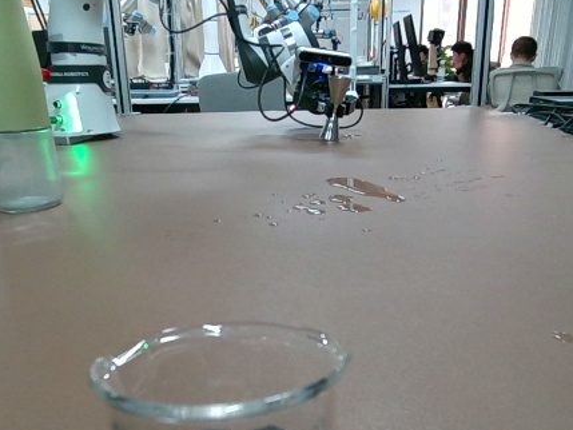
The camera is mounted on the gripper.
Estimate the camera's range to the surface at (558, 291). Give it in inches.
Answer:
about 13.0 in
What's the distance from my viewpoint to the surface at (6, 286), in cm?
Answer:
about 35.4 cm
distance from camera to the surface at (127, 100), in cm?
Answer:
about 178.9 cm
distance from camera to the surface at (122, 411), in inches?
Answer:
about 3.8 in
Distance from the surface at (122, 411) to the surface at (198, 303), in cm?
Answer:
about 22.7 cm
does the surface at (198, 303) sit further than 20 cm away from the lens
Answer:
yes
